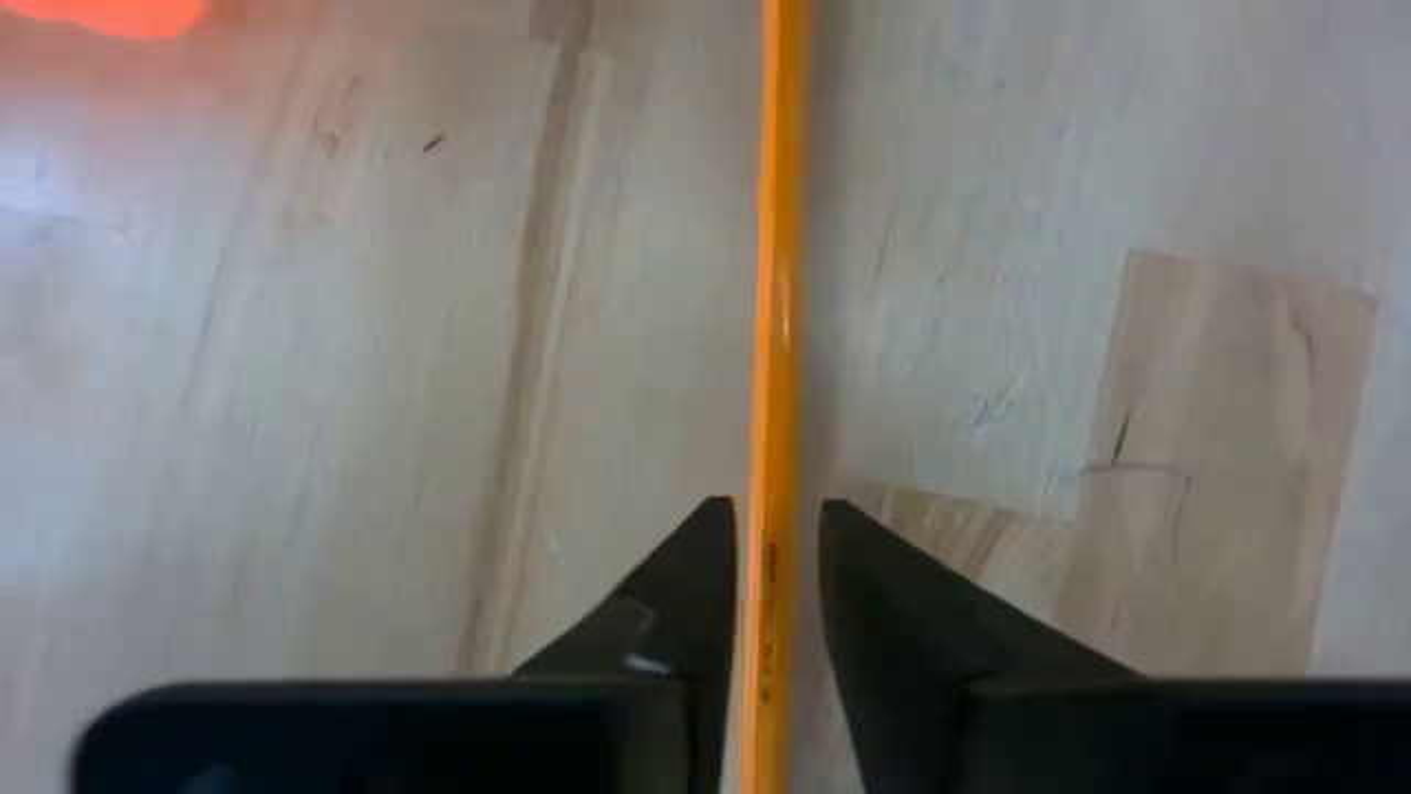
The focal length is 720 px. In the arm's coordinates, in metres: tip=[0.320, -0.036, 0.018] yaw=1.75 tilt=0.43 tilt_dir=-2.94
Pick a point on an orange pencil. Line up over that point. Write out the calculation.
Orange pencil: at (772, 563)
Where the gripper would land: (772, 520)
Gap right in the image ≈ 0.000 m
Gap up in the image ≈ -0.007 m
Image right, in the arm's axes = (cos(yaw), sin(yaw)) = (cos(1.75), sin(1.75)) = (-0.178, 0.984)
Image up, in the arm's axes = (-sin(yaw), cos(yaw)) = (-0.984, -0.178)
Move = gap right * image right + gap up * image up = 0.000 * (-0.178, 0.984) + (-0.007) * (-0.984, -0.178) = (0.007, 0.001) m
Target = tip + move = (0.320, -0.036) + (0.007, 0.001) = (0.327, -0.035) m
Length of the move = sqrt(0.007^2 + 0.001^2) = 0.007 m
Lined up before moving (within 0.02 m)? 0.007 < 0.02, so yes
